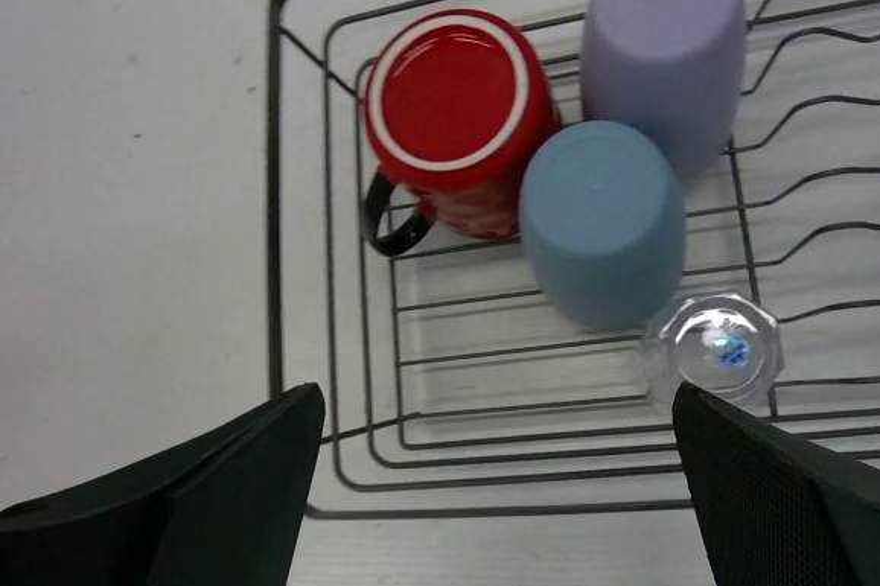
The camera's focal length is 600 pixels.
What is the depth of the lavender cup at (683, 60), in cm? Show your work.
Actual span ≈ 6.2 cm
Endpoints: (582, 60), (743, 60)
Span in the image = 743 - 582 = 161 px
Depth = focal length × actual span / span in the image = 600 × 6.2 / 161 = 23.1 cm
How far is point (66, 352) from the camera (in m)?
0.409
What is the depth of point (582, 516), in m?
0.323
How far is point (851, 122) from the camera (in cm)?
31.8
